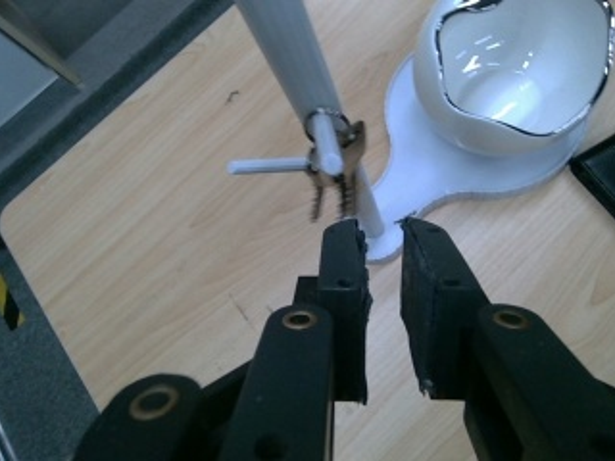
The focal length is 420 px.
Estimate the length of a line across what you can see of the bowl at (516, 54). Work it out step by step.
Physical size ≈ 12.9 cm
Edges: (414, 77), (606, 77)
Apparent size = 606 − 414 = 192 px
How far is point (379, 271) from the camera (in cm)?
34.3
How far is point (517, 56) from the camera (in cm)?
34.9
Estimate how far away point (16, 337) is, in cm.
111.0
